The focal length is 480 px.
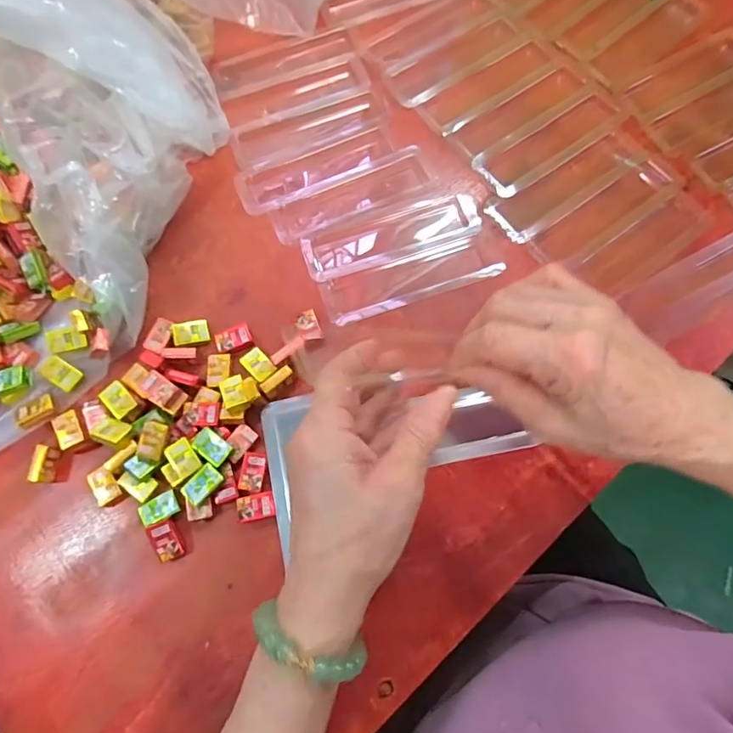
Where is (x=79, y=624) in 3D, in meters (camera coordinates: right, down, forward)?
(-0.188, 0.169, 0.317)

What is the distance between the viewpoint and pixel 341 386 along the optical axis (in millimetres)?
248

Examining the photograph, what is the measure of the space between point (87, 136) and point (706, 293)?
0.466 m

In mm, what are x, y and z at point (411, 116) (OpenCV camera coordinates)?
(39, -213, 418)

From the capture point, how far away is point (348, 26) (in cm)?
45.0

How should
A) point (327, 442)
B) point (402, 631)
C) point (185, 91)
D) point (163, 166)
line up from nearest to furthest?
point (327, 442) → point (402, 631) → point (185, 91) → point (163, 166)

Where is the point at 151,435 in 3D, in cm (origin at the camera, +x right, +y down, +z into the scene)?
(-14.5, 4.7, 32.8)

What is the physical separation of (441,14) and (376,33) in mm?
64

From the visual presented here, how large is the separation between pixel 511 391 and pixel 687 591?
0.994 meters

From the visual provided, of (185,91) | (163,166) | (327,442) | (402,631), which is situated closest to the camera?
(327,442)

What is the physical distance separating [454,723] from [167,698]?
180 millimetres

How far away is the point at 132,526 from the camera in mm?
336

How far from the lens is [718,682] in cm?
24.3

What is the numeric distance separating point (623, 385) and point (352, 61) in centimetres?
38.1

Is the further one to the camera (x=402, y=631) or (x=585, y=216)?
(x=585, y=216)

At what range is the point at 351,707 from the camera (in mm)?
297

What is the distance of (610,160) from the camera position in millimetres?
404

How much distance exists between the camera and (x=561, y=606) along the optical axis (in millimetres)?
382

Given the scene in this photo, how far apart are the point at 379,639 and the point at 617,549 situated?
13.01 inches

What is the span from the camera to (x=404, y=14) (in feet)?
1.482

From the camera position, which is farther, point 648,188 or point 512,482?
point 648,188

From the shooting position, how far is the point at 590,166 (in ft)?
1.324

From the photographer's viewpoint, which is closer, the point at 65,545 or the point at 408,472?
the point at 408,472
